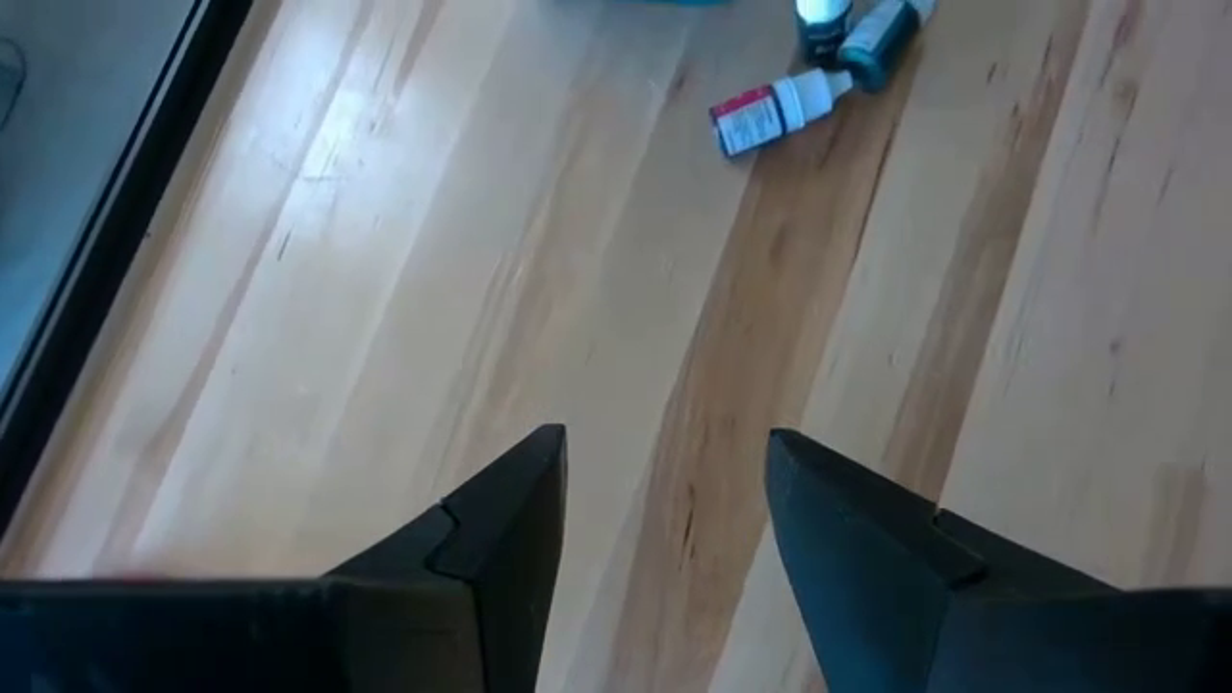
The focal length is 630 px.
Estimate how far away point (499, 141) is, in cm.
26.8
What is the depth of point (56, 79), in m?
0.39
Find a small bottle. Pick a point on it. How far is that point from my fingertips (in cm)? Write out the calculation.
Where the fingertips would meet: pixel (678, 460), depth: about 11.0 cm
Small bottle: pixel (784, 104), depth: about 20.8 cm
Ahead = object depth - fingertip depth = 20.8 - 11.0 = 9.8 cm
Right of the fingertips: about 4.5 cm
Down from the fingertips: about -10.2 cm
Total distance = sqrt(ahead^2 + right^2 + down^2) = sqrt(9.8^2 + 4.5^2 + (-10.2)^2) = 14.8 cm
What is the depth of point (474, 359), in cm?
24.7
